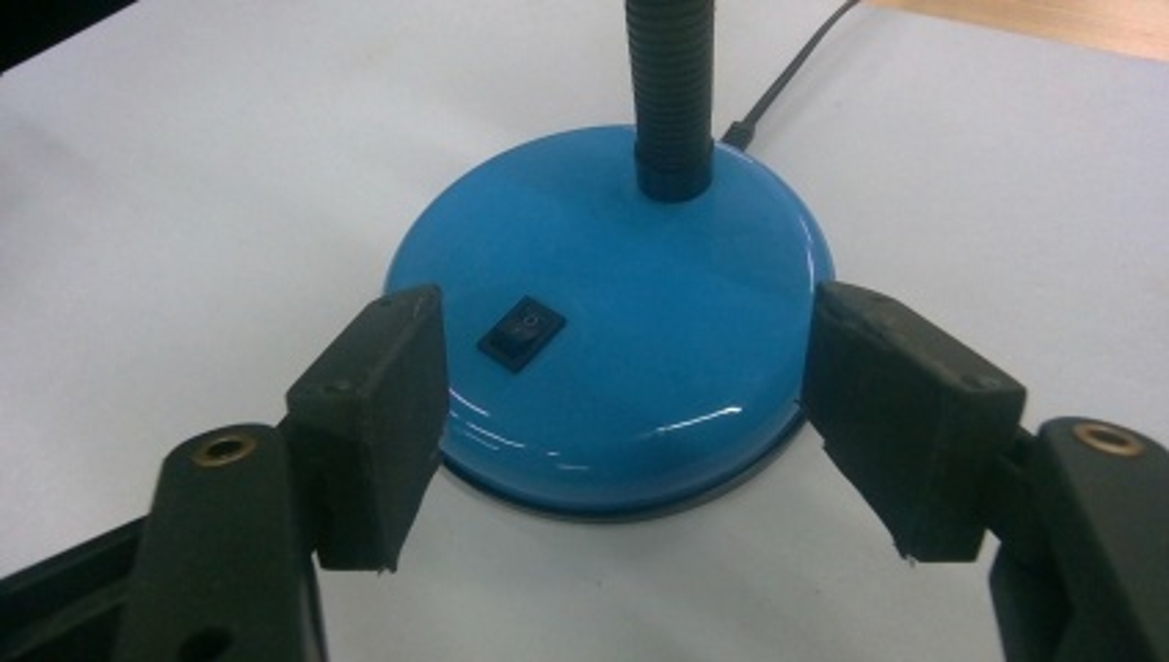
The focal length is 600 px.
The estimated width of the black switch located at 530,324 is 1.9 centimetres.
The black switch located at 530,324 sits 16.7 centimetres from the camera.
